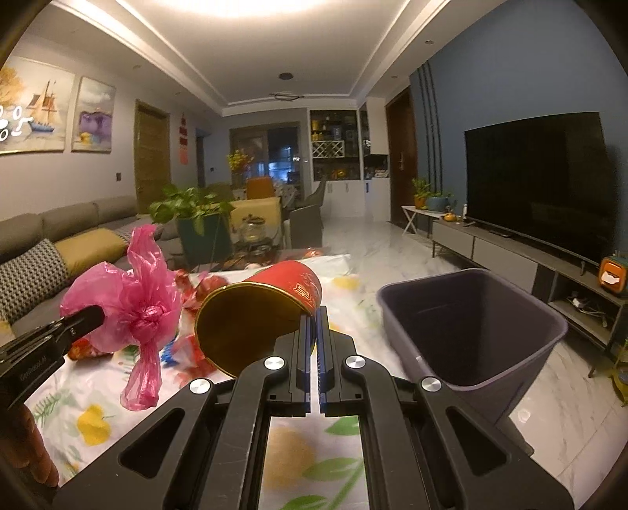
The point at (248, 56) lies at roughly 7.5 feet from the camera.
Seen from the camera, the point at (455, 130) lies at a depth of 6.4 feet.
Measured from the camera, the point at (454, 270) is 6.1 feet away.
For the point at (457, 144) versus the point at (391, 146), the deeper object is the point at (391, 146).
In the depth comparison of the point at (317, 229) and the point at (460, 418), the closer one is the point at (460, 418).
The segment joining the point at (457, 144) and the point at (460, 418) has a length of 9.0 feet.
